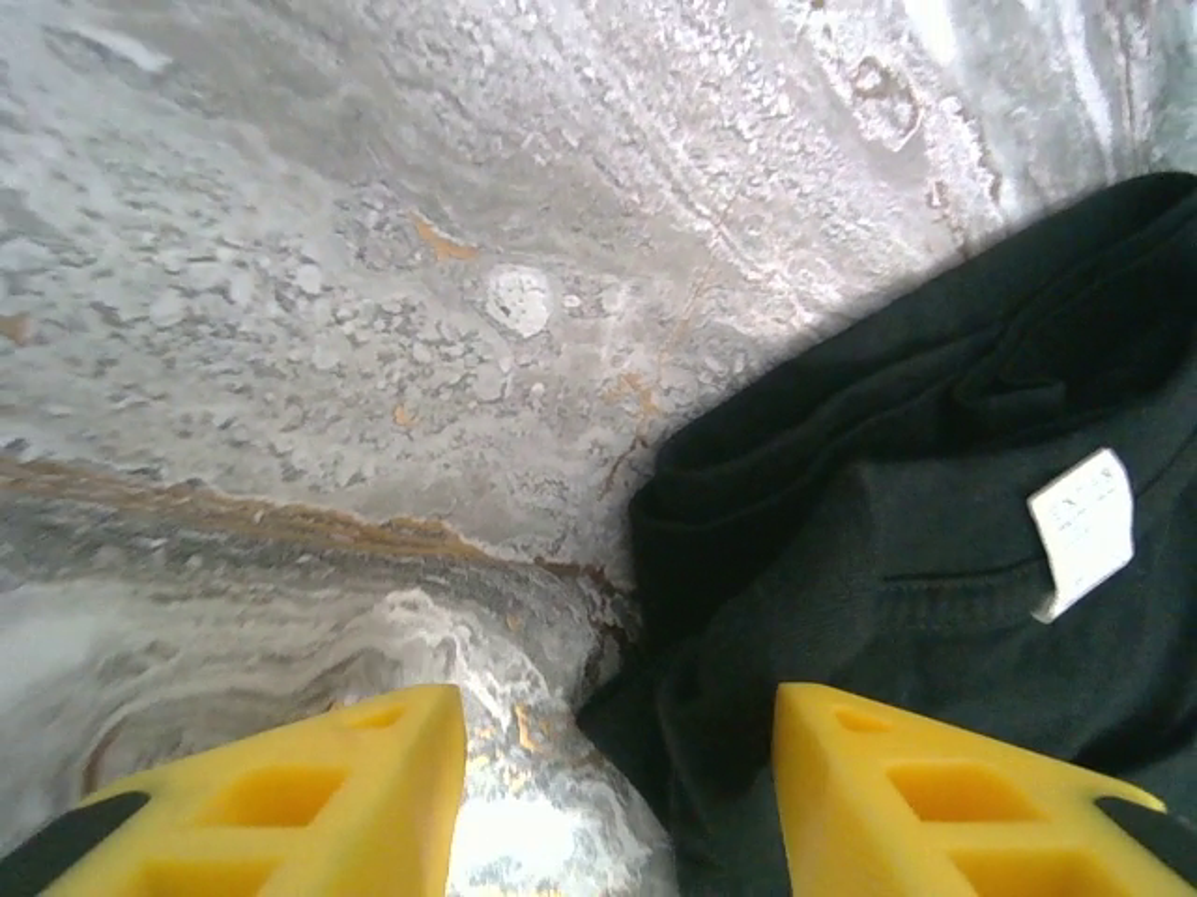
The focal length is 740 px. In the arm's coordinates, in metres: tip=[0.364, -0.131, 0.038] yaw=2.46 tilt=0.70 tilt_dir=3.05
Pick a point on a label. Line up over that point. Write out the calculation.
Label: at (1083, 529)
Spot straight below the gripper: (526, 666)
Gap right in the image: about 0.098 m
Gap up in the image: about 0.015 m
Image right, in the arm's axes = (cos(yaw), sin(yaw)) = (cos(2.46), sin(2.46)) = (-0.777, 0.630)
Image up, in the arm's axes = (-sin(yaw), cos(yaw)) = (-0.630, -0.777)
Move = gap right * image right + gap up * image up = 0.098 * (-0.777, 0.630) + 0.015 * (-0.630, -0.777) = (-0.086, 0.050) m
Target = tip + move = (0.364, -0.131) + (-0.086, 0.050) = (0.278, -0.081) m
Length of the move = sqrt((-0.086)^2 + 0.050^2) = 0.099 m
Lined up before moving (within 0.02 m)? 0.099 >= 0.02, so no
